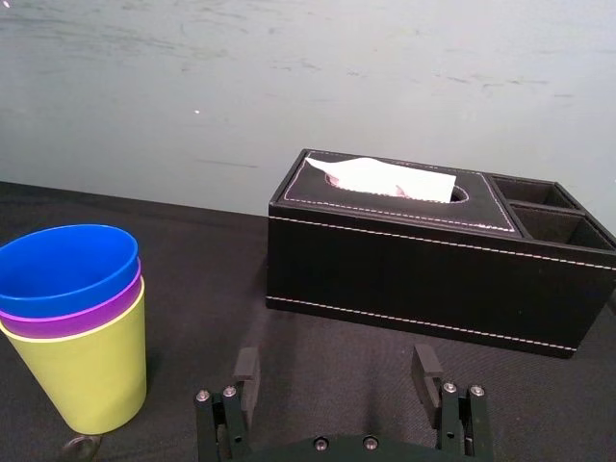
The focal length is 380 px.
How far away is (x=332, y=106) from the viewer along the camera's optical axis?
617 millimetres

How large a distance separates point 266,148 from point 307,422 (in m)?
0.523

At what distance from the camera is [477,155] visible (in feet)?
2.041

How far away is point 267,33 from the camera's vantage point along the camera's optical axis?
0.578 m

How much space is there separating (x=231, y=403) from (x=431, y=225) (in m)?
0.172

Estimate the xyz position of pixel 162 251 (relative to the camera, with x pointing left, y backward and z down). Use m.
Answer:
(0.144, -0.365, 0.014)

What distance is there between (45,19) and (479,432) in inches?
32.15

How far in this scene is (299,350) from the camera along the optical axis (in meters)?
0.276

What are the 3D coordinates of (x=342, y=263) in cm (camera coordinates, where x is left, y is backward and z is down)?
(-2.2, -27.7, 1.9)

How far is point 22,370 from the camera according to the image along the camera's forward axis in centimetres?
24.3

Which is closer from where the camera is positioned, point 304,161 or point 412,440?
point 412,440

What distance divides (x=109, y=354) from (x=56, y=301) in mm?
42

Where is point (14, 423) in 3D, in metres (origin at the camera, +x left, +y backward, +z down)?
(0.168, -0.214, 0.106)

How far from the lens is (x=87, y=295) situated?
15.9 centimetres

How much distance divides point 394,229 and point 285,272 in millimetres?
89

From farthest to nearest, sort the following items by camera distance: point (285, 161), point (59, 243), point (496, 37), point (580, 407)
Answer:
1. point (285, 161)
2. point (496, 37)
3. point (580, 407)
4. point (59, 243)

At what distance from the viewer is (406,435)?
227 mm

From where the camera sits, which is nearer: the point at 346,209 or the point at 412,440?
the point at 412,440

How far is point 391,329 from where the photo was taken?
0.301 m

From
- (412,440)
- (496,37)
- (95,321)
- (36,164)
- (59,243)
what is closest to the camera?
(95,321)

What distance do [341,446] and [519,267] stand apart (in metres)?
0.194

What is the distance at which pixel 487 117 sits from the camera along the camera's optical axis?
0.591 m

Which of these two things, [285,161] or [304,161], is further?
[285,161]
